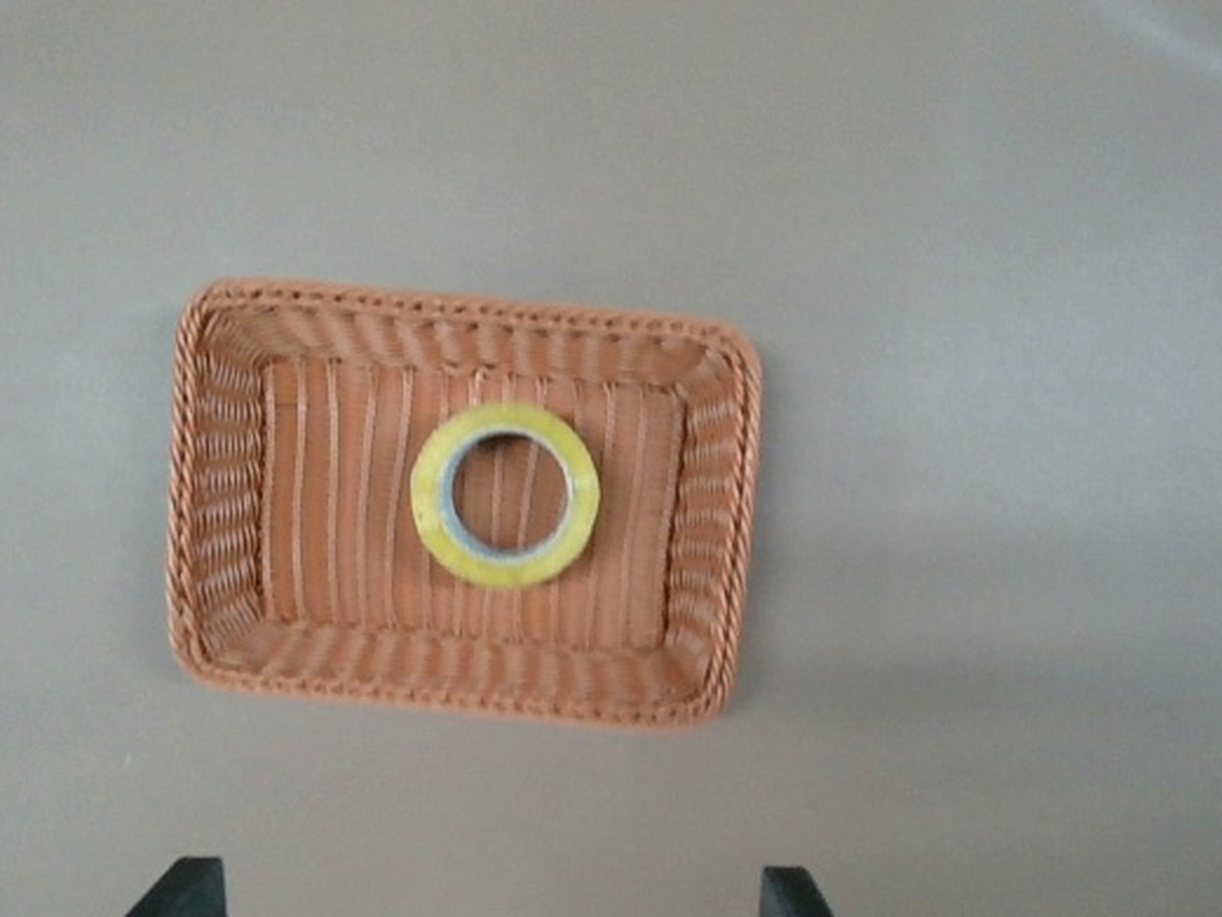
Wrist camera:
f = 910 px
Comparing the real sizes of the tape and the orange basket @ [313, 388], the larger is the orange basket.
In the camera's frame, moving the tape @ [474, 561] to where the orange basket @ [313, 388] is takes 10.8 cm left, 11.3 cm up and 3.5 cm forward.
